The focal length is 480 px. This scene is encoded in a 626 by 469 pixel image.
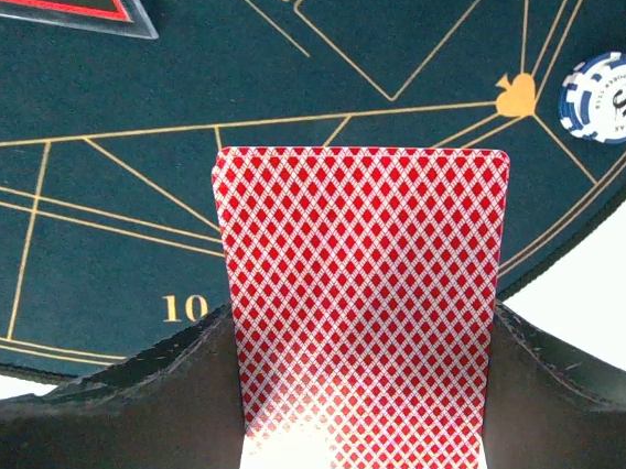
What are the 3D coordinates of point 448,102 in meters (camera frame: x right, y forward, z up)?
(0.065, 0.224, 0.063)

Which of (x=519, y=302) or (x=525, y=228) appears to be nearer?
(x=525, y=228)

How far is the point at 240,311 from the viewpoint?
0.116 meters

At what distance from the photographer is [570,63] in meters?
0.219

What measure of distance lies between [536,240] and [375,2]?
15.2cm

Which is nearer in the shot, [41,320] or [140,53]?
[140,53]

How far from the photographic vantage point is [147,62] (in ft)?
0.689

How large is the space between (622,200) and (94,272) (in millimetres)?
284

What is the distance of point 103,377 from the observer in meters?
0.083

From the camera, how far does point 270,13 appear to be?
20.5cm

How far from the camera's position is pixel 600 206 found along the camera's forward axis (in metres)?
0.250

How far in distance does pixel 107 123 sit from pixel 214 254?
77 mm

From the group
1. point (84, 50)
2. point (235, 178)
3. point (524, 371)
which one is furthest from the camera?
point (84, 50)

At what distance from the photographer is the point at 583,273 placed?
0.888ft

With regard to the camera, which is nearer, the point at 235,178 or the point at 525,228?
the point at 235,178

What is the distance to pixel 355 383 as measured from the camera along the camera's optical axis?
0.382 feet

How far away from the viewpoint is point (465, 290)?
107mm

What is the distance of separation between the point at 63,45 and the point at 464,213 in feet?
0.609

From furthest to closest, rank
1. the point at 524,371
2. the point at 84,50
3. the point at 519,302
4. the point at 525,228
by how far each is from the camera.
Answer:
the point at 519,302 > the point at 525,228 > the point at 84,50 > the point at 524,371

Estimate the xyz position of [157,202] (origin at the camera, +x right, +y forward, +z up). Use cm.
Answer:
(-7.3, 23.5, 1.5)

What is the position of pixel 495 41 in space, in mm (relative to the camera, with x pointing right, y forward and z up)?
(85, 213, 90)

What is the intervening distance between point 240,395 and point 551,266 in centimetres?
23.5

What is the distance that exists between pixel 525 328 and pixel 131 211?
7.59 inches
